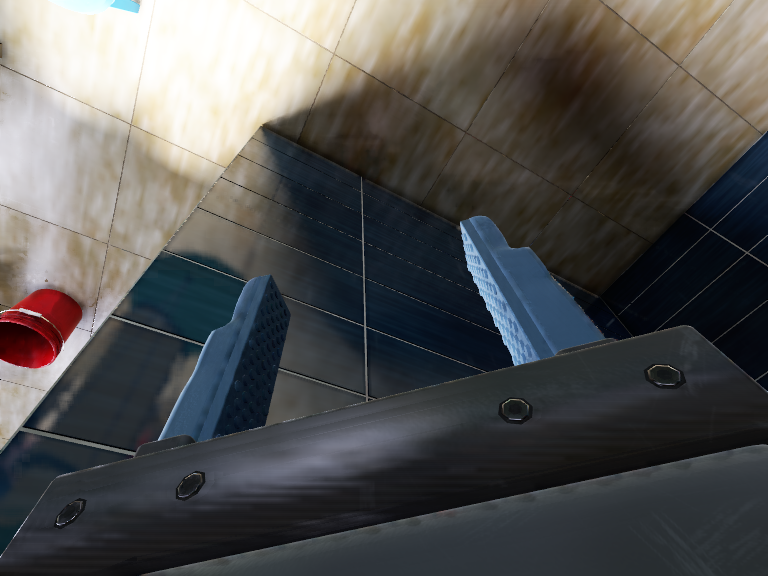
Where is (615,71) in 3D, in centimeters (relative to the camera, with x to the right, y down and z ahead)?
(87.4, -81.8, 153.2)

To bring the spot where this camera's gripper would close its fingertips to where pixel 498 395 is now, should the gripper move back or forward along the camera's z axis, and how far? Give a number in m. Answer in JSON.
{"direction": "back", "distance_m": 0.092}

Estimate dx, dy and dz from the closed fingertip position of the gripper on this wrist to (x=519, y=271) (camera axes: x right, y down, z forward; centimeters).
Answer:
(4.1, 0.2, -4.5)

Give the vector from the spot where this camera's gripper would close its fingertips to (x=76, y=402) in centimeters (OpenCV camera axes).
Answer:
(-37.3, 14.8, 34.6)

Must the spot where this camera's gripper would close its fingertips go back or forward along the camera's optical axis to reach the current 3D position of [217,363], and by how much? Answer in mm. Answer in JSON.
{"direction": "back", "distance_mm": 43}

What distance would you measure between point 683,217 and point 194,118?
216.5 cm

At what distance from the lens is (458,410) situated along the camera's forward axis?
6.1cm

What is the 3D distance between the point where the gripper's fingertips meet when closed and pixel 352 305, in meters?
0.803

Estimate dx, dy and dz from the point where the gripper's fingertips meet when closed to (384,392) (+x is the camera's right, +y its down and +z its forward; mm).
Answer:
(6, 208, 629)

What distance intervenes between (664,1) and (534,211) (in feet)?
2.737

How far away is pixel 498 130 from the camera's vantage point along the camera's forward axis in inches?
64.29

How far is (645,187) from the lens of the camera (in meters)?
1.809

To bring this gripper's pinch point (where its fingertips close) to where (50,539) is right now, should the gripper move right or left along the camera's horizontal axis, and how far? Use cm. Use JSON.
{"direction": "left", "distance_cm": 4.5}

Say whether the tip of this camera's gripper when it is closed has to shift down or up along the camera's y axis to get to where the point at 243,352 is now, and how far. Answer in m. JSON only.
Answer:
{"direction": "down", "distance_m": 0.025}

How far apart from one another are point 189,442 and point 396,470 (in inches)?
2.08

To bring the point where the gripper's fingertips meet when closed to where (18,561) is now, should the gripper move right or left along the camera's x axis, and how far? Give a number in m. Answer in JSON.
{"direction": "left", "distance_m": 0.049}

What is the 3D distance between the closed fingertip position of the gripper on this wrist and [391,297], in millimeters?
917

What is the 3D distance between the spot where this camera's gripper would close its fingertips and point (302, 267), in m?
0.839

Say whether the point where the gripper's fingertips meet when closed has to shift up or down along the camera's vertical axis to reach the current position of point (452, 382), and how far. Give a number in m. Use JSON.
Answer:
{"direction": "down", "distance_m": 0.022}

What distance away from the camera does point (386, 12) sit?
4.552 feet
